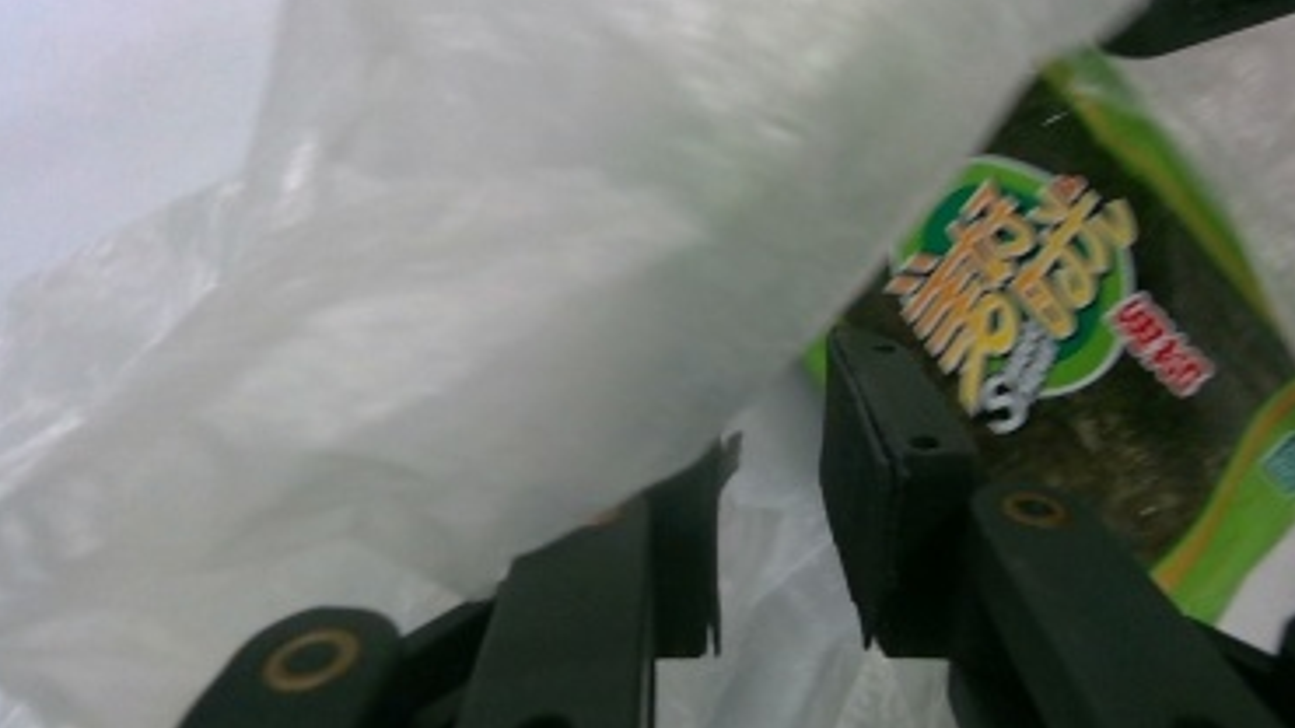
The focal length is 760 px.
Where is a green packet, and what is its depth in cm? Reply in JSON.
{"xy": [1069, 292], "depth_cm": 14.9}
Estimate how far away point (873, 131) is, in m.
0.151
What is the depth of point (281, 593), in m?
0.100
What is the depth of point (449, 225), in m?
0.128
